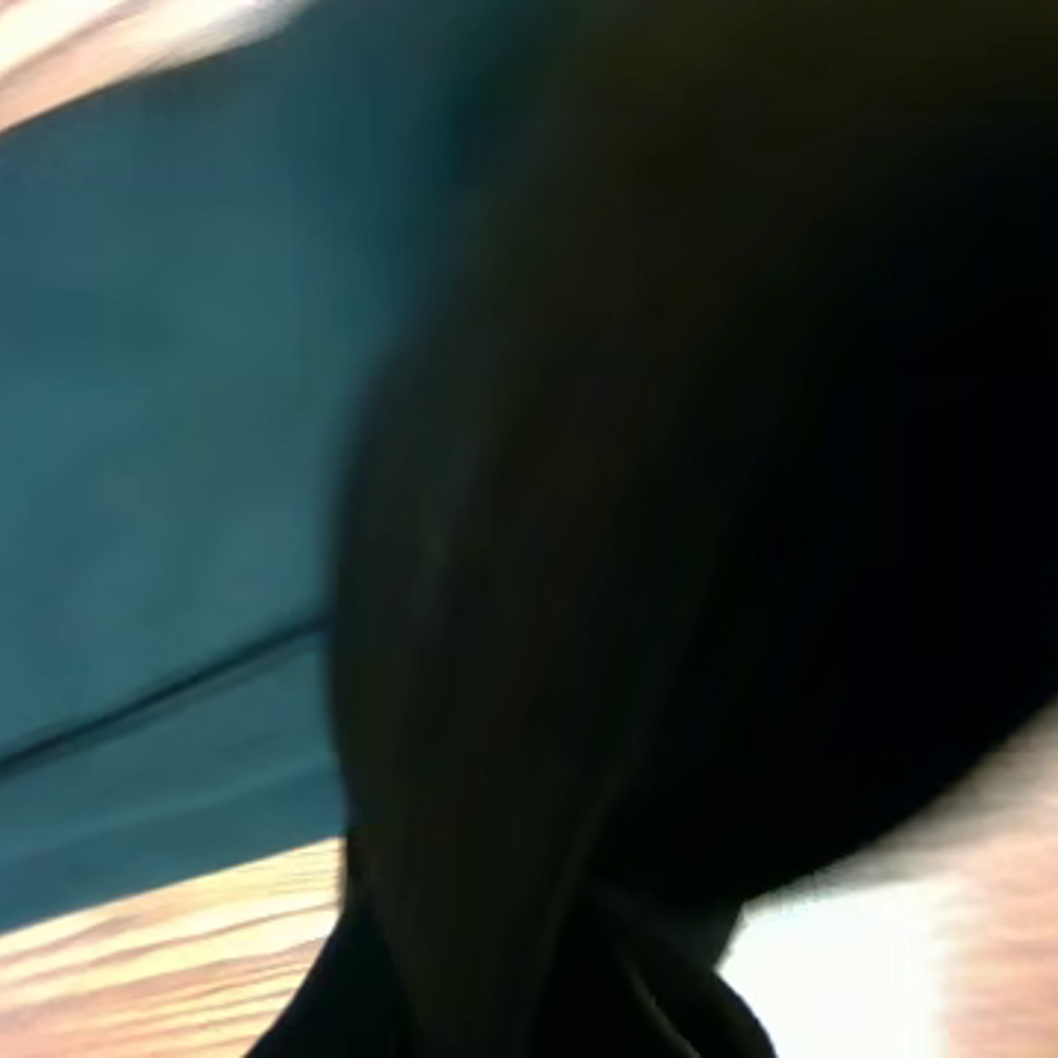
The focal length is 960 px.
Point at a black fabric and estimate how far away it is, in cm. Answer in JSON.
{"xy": [921, 298], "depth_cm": 14.8}
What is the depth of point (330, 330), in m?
0.168
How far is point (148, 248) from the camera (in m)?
0.165
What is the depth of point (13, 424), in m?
0.187
